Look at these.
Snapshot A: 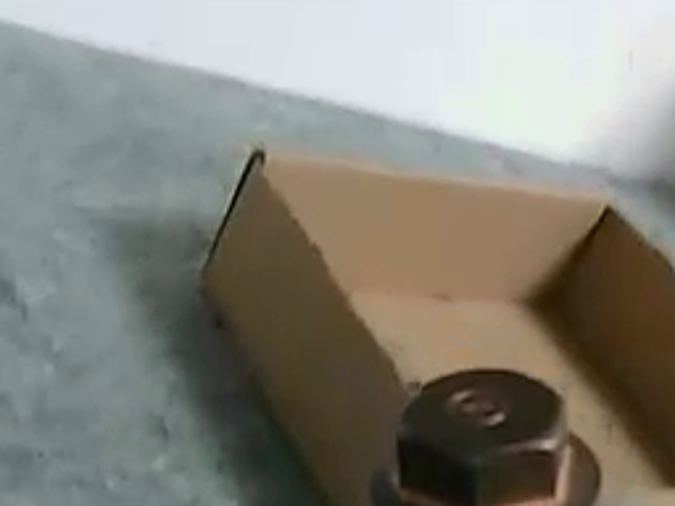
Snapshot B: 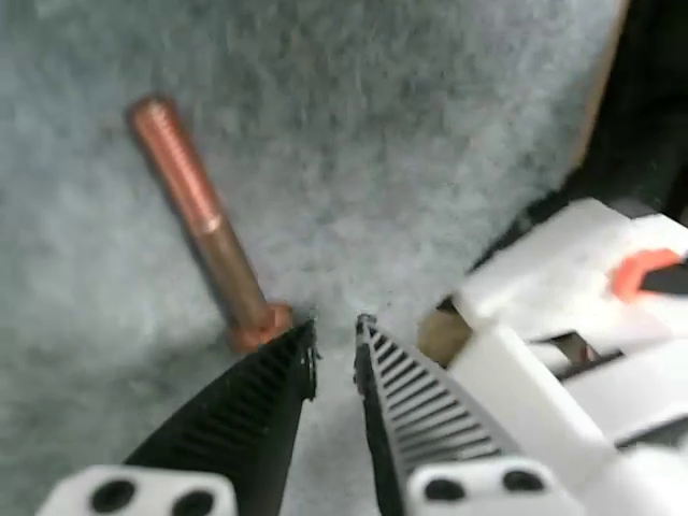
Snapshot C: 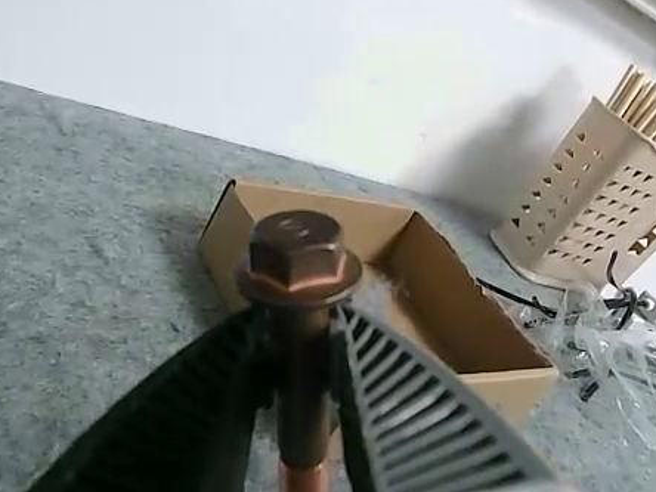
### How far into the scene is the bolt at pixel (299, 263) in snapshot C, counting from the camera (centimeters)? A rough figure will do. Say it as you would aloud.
Eleven centimetres.

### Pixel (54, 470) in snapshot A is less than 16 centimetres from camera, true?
No.

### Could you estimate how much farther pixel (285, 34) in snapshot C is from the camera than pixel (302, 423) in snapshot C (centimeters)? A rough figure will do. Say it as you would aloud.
Thirty-seven centimetres.

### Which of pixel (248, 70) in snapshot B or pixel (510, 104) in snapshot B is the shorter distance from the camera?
Pixel (248, 70) in snapshot B.

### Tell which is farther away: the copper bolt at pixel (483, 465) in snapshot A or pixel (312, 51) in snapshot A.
Pixel (312, 51) in snapshot A.

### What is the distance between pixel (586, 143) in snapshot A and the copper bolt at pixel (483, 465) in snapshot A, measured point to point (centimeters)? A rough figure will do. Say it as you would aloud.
Fifty-three centimetres.

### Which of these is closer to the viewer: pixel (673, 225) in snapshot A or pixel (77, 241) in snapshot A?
Pixel (77, 241) in snapshot A.

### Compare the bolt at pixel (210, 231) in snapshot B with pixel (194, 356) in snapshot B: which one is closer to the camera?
The bolt at pixel (210, 231) in snapshot B.

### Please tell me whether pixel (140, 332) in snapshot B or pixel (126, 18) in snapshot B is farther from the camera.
Pixel (140, 332) in snapshot B.

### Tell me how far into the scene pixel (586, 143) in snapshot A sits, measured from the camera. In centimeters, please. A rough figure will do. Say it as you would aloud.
Sixty-two centimetres.

